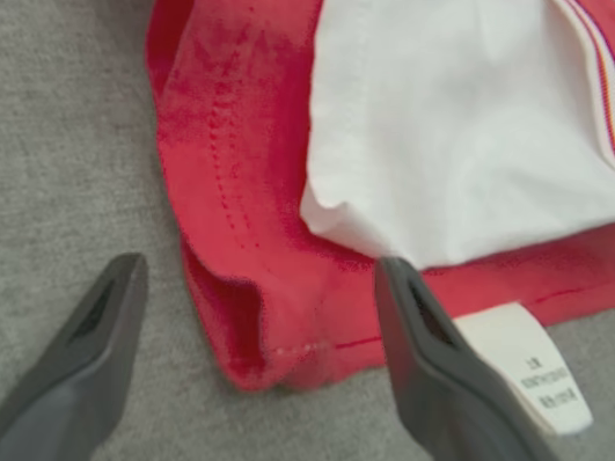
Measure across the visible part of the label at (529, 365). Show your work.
Real span: about 3.3 cm
Endpoints: (485, 311), (583, 429)
Span in pixels = sqrt((583 - 485)^2 + (429 - 311)^2) = 153 px
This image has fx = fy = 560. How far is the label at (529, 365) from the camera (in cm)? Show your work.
Distance from the camera = focal length * real span / span in pixels = 560 * 3.3 / 153 = 12.1 cm
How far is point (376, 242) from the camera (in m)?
0.117
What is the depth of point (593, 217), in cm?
13.8
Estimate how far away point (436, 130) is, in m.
0.130
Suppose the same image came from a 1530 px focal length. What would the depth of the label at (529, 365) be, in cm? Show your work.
Distance from the camera = focal length * real span / span in pixels = 1530 * 3.3 / 153 = 33.0 cm
